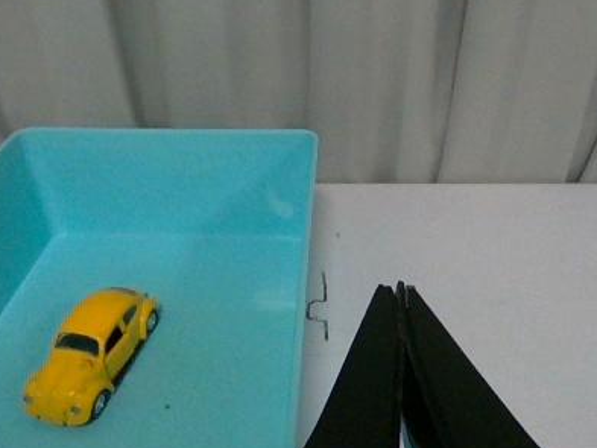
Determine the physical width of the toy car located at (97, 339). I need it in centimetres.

4.6 centimetres

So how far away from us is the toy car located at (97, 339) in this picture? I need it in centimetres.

The toy car located at (97, 339) sits about 37.0 centimetres away.

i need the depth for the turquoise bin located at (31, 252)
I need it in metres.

I'd estimate 0.484 metres.

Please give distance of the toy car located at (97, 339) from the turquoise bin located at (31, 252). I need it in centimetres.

Around 15.4 centimetres.

